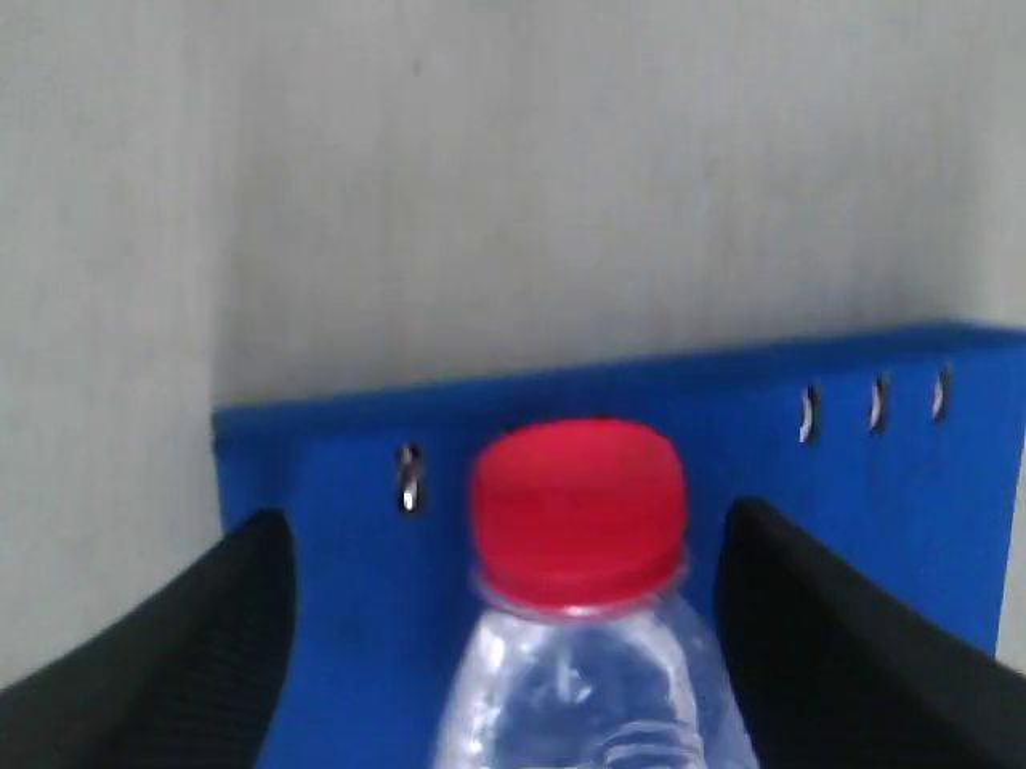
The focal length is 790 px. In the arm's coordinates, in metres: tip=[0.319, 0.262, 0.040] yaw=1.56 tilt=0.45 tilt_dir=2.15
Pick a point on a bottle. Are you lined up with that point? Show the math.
Bottle: at (582, 503)
Going straight down, the gripper lands at: (465, 522)
Error right in the image ≈ 0.011 m
Error up in the image ≈ 0.009 m
Image right, in the arm's axes = (cos(yaw), sin(yaw)) = (cos(1.56), sin(1.56)) = (0.011, 1.000)
Image up, in the arm's axes = (-sin(yaw), cos(yaw)) = (-1.000, 0.011)
Move = error right × image right + error up × image up = 0.011 × (0.011, 1.000) + 0.009 × (-1.000, 0.011) = (-0.009, 0.011) m
Goal = tip + move = (0.319, 0.262) + (-0.009, 0.011) = (0.310, 0.273) m
Length of the move = √((-0.009)² + 0.011²) = 0.014 m
Lined up (within 0.02 m)? 0.014 < 0.02, so yes
